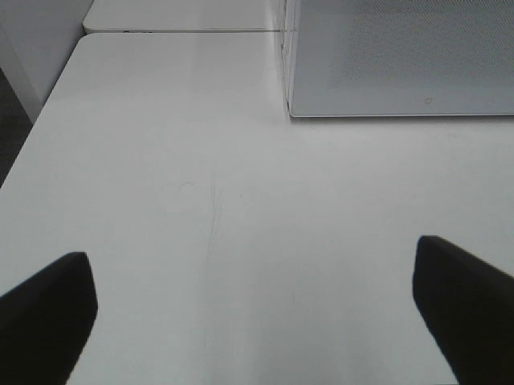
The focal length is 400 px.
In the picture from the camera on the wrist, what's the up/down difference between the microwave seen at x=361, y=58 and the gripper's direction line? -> 35 millimeters up
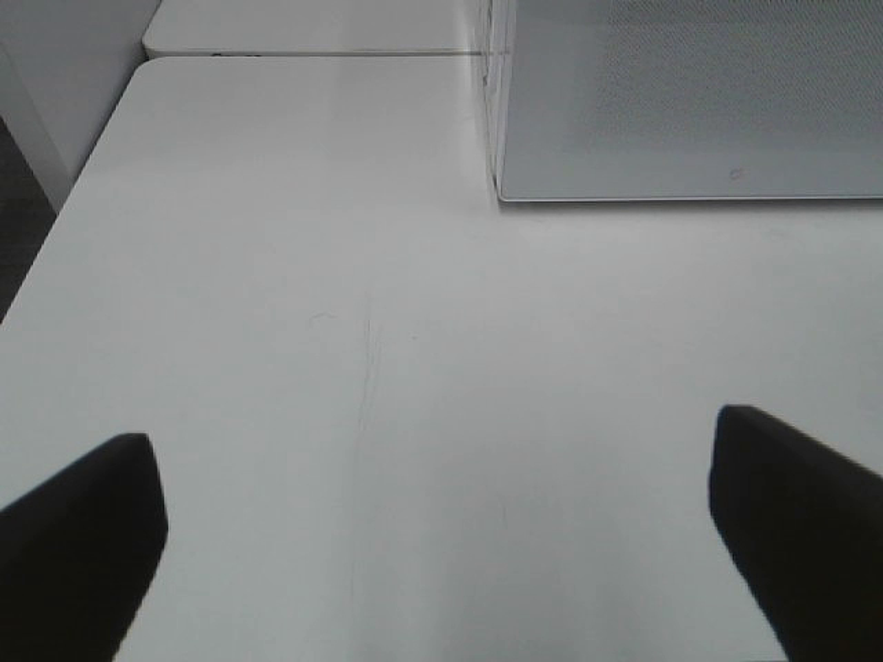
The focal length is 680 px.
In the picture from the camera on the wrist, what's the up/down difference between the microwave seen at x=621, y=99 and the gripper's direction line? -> 35 millimeters up
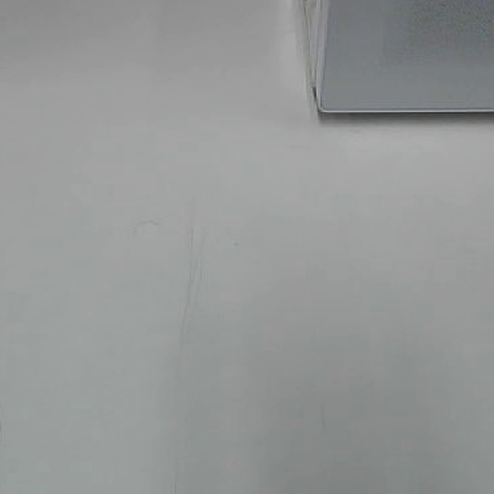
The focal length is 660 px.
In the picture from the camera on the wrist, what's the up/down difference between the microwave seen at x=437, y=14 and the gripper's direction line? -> 35 millimeters up
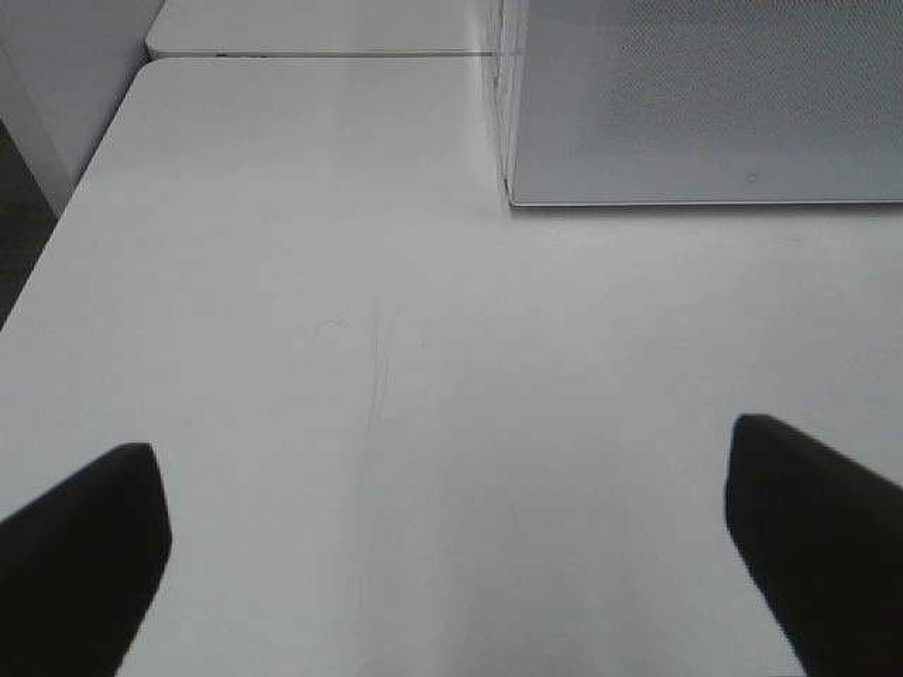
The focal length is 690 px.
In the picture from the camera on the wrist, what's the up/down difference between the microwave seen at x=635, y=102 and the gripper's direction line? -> 35 millimeters up
